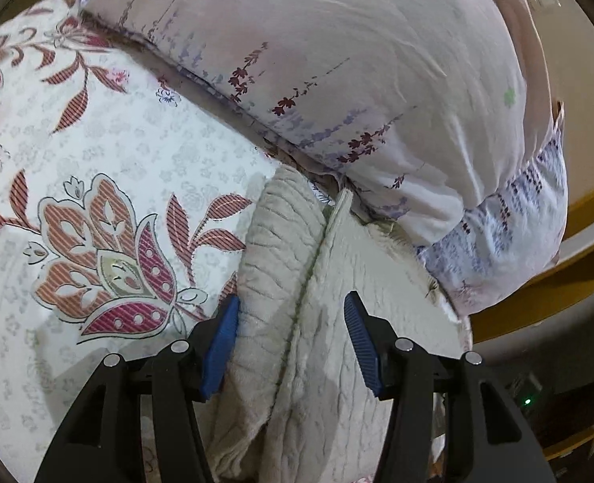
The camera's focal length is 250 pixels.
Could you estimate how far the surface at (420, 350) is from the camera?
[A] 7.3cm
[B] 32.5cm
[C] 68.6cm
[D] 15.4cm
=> [A]
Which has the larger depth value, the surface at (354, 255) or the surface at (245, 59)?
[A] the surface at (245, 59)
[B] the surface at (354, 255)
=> [B]
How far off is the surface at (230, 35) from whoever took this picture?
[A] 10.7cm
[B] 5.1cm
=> [A]
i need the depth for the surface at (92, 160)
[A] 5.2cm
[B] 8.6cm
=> [B]
